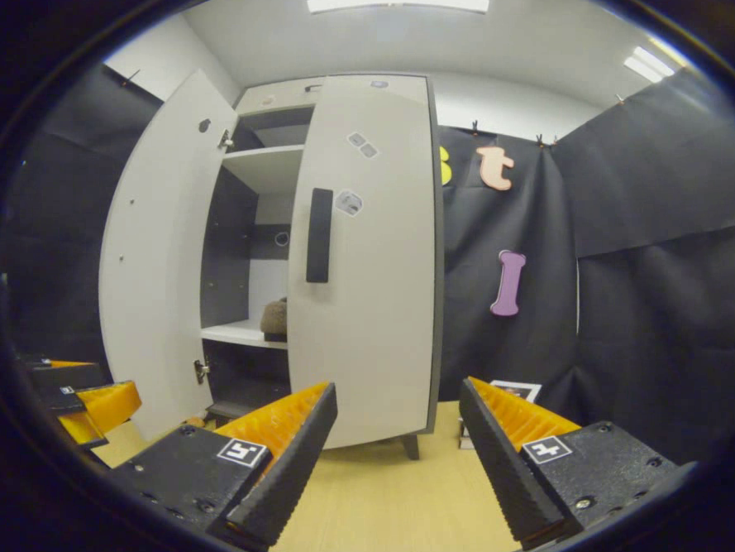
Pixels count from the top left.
Input: Is it the surface at (x=202, y=326) or the surface at (x=446, y=219) that's farther from the camera? Reply in plain English.
Output: The surface at (x=446, y=219), by depth.
Input: Is it the surface at (x=405, y=391) or the surface at (x=505, y=207) that's farther from the camera? Reply in plain English.
Output: The surface at (x=505, y=207), by depth.
Input: Is it the surface at (x=542, y=293) or the surface at (x=381, y=314) that's farther from the camera? Reply in plain English.
Output: The surface at (x=542, y=293), by depth.
Input: How far off is the surface at (x=451, y=189) from whoever took this picture? Reply in plain English.
Output: Roughly 110.8 cm from the viewpoint.
Input: What is the direct line distance between the surface at (x=505, y=207) and the surface at (x=202, y=326)? Reply in plain English.
Output: Just about 125.4 cm.
